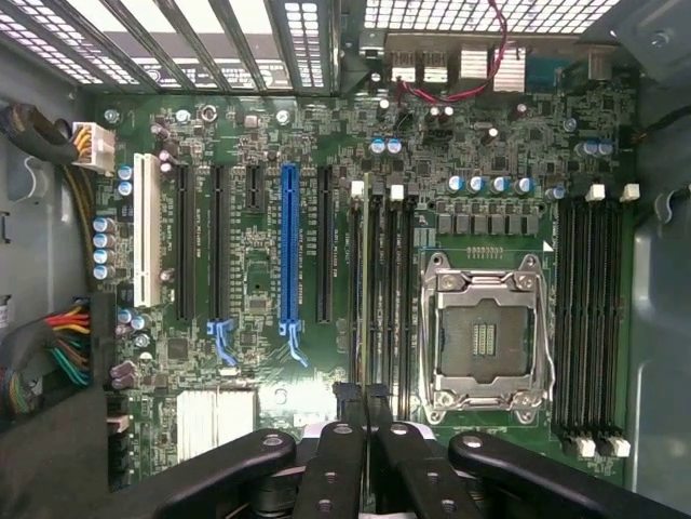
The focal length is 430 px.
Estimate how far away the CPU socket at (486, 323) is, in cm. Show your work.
True span: about 8.3 cm
Edges: (486, 270), (486, 409)
Apparent span = 409 - 270 = 139 px
Depth = focal length * true span / apparent span = 430 * 8.3 / 139 = 25.7 cm
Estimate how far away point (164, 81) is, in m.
0.234
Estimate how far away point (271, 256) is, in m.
0.254
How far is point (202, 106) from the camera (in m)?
0.250
